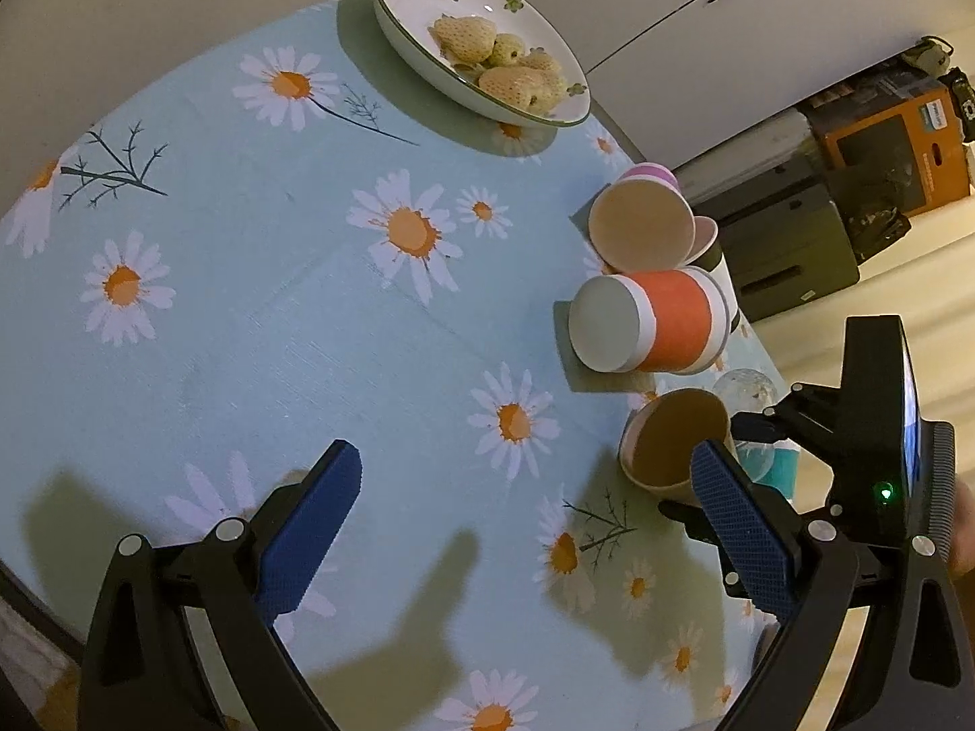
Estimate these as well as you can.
To get to the daisy-print blue cloth at (290, 250) in this view, which way must the orange-sleeved cup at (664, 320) slide, left or right? -> left
compared to the daisy-print blue cloth at (290, 250), is the orange-sleeved cup farther from or closer to the camera? -> farther
Estimate the width of the orange-sleeved cup: is it below 8 cm? Reply YES or NO. -> YES
